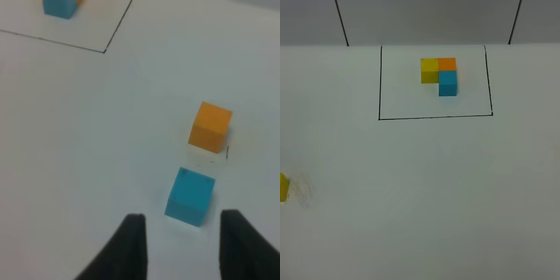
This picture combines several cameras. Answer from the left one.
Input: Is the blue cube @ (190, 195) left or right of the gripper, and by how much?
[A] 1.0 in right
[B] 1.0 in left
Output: [A]
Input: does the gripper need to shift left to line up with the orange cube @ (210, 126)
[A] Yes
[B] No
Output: [B]
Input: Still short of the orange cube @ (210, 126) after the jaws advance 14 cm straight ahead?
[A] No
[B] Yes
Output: [B]
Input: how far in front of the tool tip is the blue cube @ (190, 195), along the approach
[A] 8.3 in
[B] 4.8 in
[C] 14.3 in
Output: [A]
